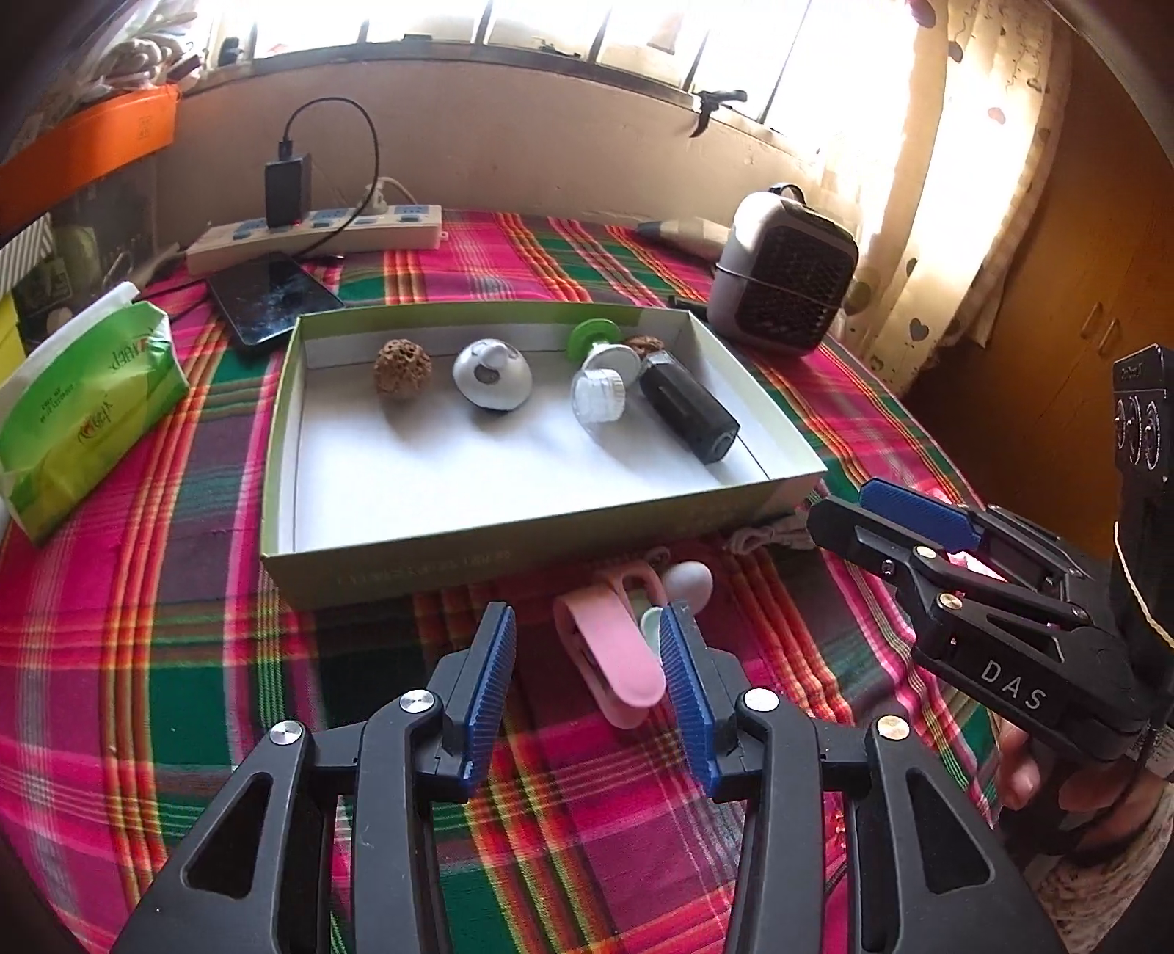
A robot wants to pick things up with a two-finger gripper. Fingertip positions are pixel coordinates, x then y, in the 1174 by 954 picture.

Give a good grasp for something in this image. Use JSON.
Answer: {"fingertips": [[553, 396], [627, 429]]}

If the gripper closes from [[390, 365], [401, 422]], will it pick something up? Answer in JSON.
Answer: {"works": true}

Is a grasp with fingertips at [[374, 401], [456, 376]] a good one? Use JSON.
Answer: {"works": false, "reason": "blocked"}

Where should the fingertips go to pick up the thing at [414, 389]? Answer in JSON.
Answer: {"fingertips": [[364, 374], [432, 418]]}

